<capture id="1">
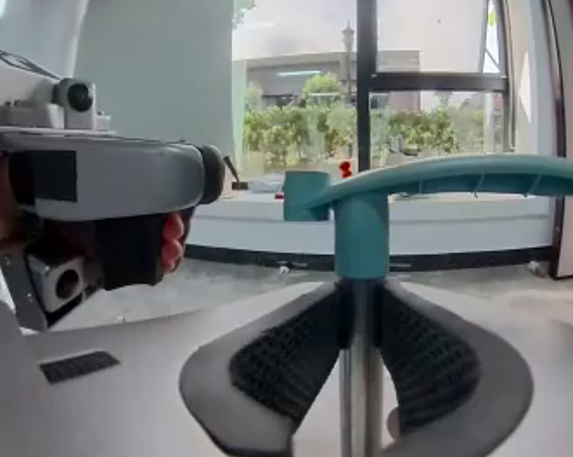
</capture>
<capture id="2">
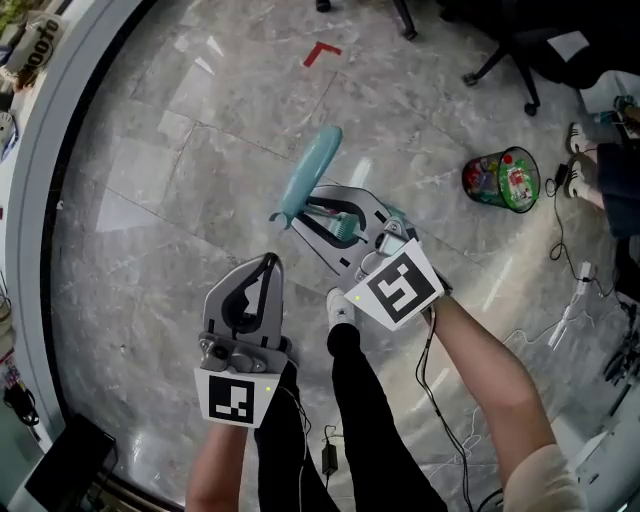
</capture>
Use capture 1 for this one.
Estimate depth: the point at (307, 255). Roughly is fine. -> Around 1.5 metres.
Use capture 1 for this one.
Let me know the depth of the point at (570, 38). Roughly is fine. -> Around 0.6 metres.
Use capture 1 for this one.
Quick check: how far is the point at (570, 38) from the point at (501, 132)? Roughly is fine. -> Around 0.7 metres.
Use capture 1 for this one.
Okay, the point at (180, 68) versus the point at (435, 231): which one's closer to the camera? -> The point at (435, 231).
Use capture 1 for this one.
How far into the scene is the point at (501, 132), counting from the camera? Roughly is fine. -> Around 1.2 metres.
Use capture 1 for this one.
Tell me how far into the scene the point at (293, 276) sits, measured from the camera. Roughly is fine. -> Around 1.4 metres.
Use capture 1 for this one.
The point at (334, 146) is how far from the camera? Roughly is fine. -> Around 1.6 metres.
